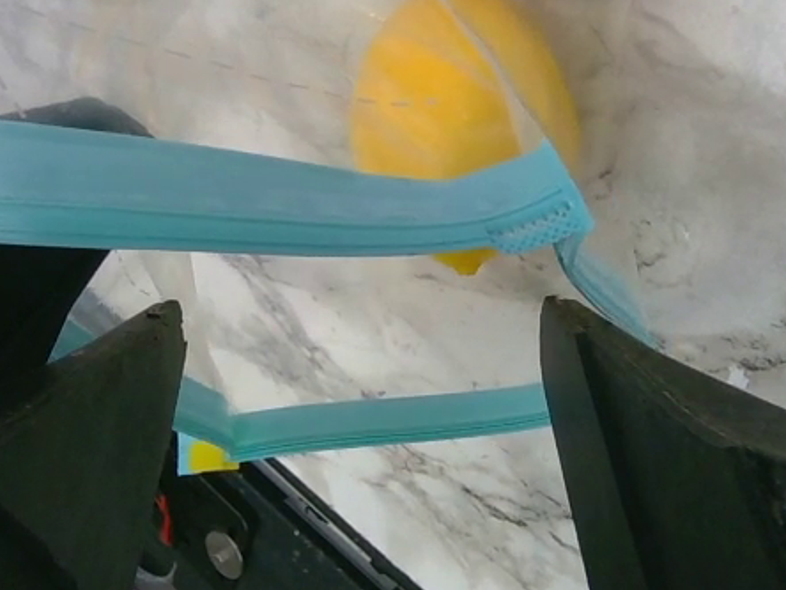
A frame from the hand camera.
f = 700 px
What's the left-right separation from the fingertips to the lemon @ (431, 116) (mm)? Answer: Right: 18 millimeters.
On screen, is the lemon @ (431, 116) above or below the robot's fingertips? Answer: Above.
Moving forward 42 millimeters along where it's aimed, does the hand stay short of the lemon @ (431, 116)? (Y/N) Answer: Y.
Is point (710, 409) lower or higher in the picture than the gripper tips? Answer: Lower.
